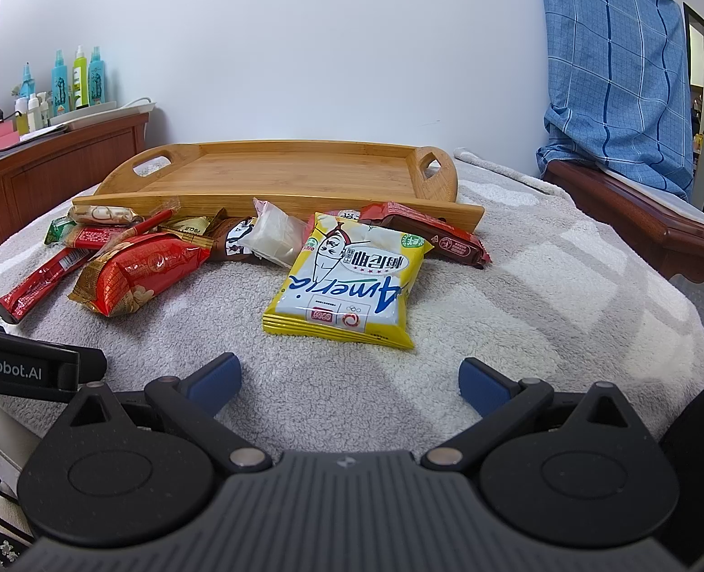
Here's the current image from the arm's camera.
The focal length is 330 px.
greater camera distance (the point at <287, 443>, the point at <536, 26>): The point at <536, 26>.
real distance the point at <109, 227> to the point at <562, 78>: 81 cm.
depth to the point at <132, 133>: 59 cm.
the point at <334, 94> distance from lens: 67 cm.
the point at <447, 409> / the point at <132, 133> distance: 81 cm.
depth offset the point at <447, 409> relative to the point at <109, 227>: -8 cm.
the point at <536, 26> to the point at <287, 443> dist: 88 cm.
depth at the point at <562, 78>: 51 cm.
